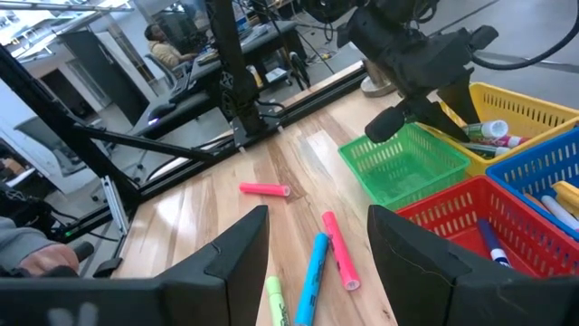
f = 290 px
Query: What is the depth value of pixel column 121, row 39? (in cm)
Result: About 402.8 cm
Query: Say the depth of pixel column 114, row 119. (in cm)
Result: About 386.0 cm
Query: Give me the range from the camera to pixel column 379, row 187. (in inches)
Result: About 16.8 in
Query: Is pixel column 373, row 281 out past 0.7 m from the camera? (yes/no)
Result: No
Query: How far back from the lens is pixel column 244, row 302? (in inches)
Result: About 2.8 in
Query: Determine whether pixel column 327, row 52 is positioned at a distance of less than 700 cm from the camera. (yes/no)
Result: Yes
